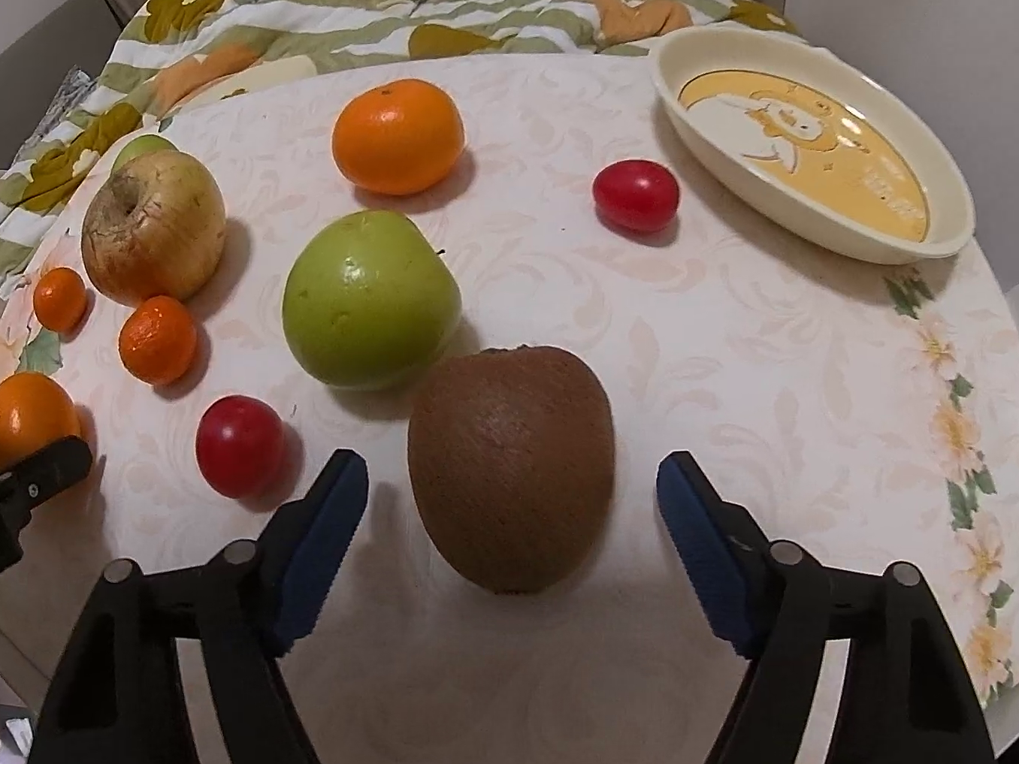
If a robot cleared objects in order of distance from the camera, nearest first, would the orange seen at [397, 139] be cleared before the brown kiwi?
no
To get the brown kiwi sharp after focusing on the orange seen at [397, 139], would the focus have to move farther out?
no
To back away from the cream plate seen at [811, 143], should the gripper move toward the left or right side of the image?
left
If objects in the photo were listed from top to bottom, which of the orange seen at [397, 139] or the brown kiwi would come earlier?
the orange
To shove the cream plate seen at [811, 143] toward the middle of the image, which side of it do you press on, left or right?
right
